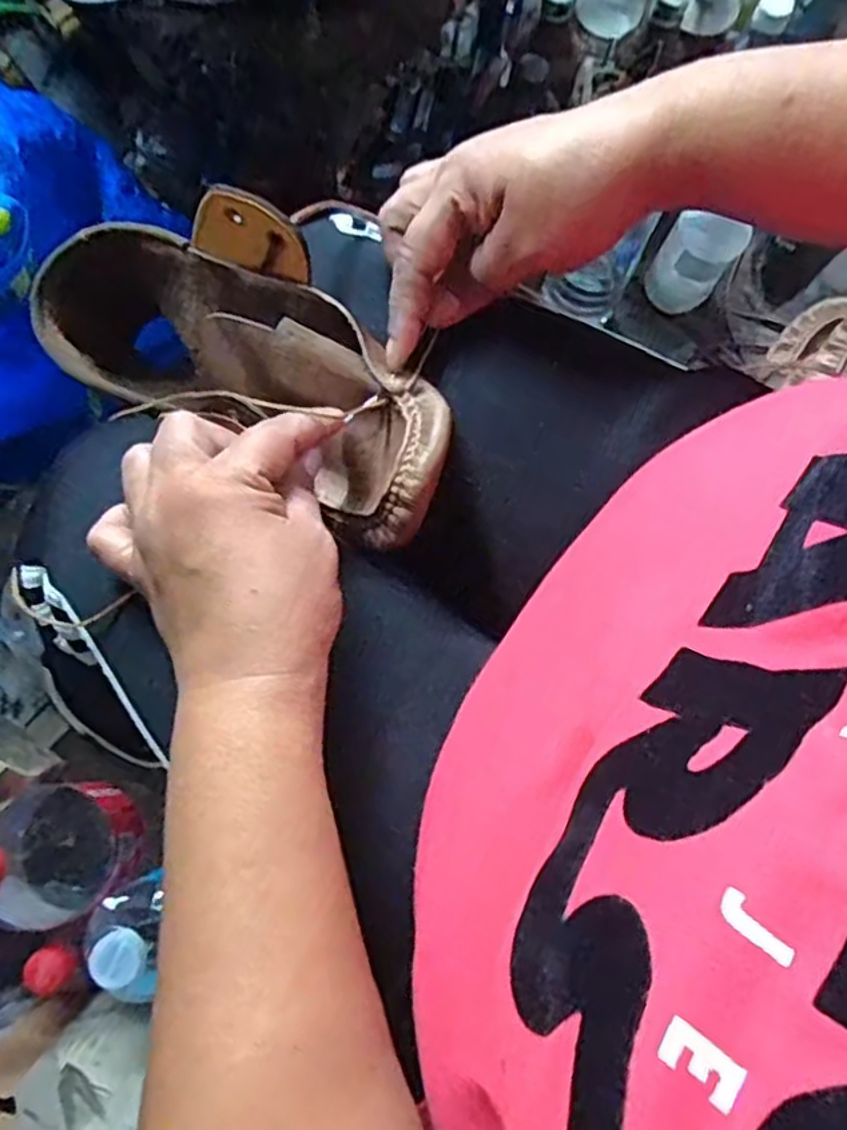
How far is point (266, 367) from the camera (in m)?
0.32
